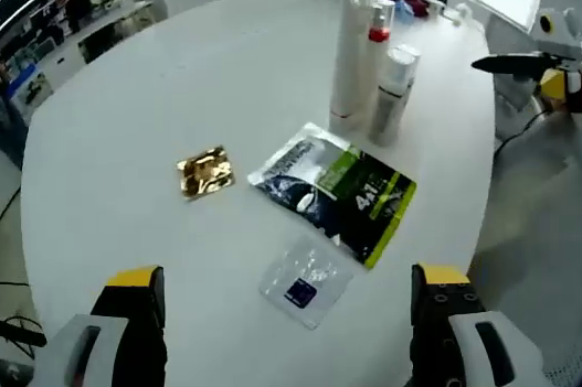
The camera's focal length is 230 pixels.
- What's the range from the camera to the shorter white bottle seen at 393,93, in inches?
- 8 in
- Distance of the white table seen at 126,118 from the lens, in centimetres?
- 35 cm
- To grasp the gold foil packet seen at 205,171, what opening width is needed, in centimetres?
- 6 cm
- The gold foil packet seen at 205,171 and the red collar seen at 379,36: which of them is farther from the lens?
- the gold foil packet
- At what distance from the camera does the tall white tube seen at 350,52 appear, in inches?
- 8 in
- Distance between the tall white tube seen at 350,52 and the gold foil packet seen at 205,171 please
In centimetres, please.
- 21 cm
